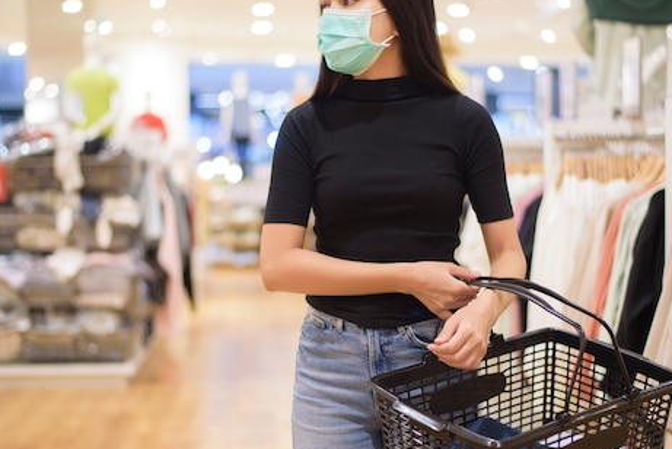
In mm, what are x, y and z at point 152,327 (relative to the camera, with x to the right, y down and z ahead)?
(-1220, 683, 6395)

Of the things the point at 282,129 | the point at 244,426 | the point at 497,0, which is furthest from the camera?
the point at 497,0

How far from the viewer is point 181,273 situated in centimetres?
611

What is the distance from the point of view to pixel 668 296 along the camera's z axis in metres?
2.14

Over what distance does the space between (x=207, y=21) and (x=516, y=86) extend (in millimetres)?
7855

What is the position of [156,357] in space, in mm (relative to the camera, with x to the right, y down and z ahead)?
(-1153, 858, 6190)

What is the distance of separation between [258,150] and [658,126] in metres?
12.8

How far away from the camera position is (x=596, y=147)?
11.8 feet

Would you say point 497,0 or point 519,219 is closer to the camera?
point 519,219

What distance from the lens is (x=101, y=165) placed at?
521cm

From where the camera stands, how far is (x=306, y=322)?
5.00ft

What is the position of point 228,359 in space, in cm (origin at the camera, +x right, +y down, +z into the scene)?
(-69, 86, 614)

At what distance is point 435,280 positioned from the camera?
1345 millimetres

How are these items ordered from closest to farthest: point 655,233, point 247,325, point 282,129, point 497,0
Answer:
point 282,129 < point 655,233 < point 247,325 < point 497,0

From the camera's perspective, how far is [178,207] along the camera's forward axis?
241 inches

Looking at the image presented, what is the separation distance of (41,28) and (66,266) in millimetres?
2795

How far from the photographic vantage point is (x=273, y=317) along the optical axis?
789cm

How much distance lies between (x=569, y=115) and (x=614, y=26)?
1.27 feet

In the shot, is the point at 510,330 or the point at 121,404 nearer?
the point at 510,330

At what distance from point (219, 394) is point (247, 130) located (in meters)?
8.14

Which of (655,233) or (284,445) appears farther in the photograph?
(284,445)

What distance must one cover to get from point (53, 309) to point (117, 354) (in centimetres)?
43

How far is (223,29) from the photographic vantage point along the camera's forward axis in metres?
13.2
